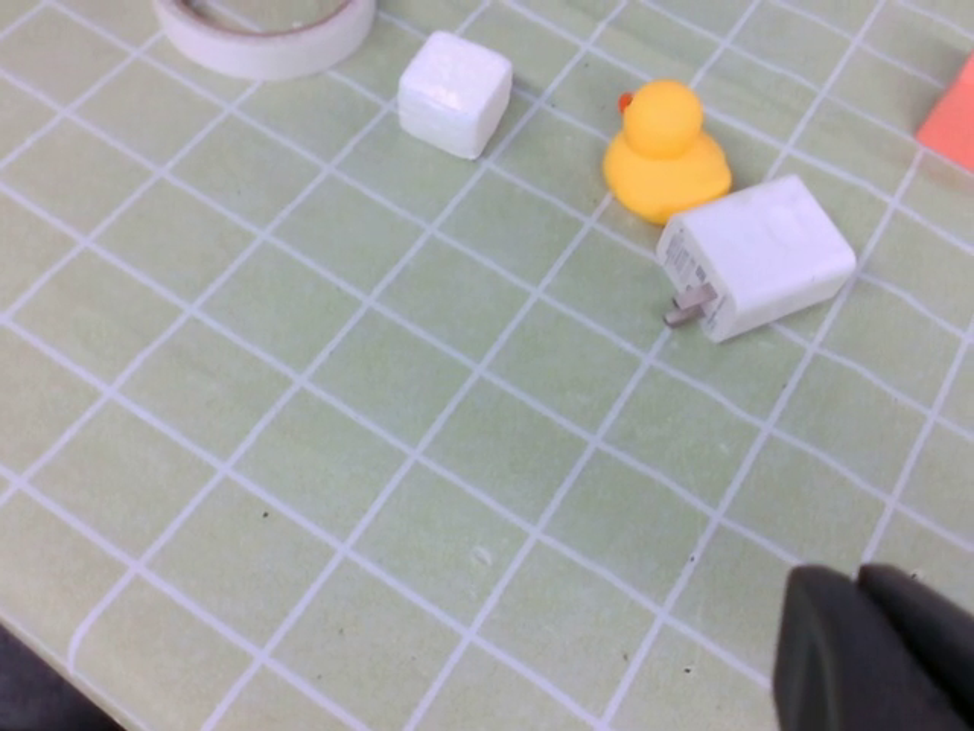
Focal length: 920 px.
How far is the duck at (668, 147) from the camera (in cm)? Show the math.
Real span ≈ 4.1 cm
Edges: (605, 177), (703, 131)
Apparent span = √((703 - 605)² + (177 - 131)²) = 108 px
Distance = focal length × real span / apparent span = 920 × 4.1 / 108 = 34.9 cm
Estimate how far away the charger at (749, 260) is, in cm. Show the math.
Real span ≈ 5.0 cm
Edges: (724, 197), (773, 321)
Apparent span = √((773 - 724)² + (321 - 197)²) = 133 px
Distance = focal length × real span / apparent span = 920 × 5.0 / 133 = 34.6 cm
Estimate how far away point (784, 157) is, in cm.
40.4
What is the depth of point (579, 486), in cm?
32.5
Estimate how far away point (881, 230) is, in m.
0.390
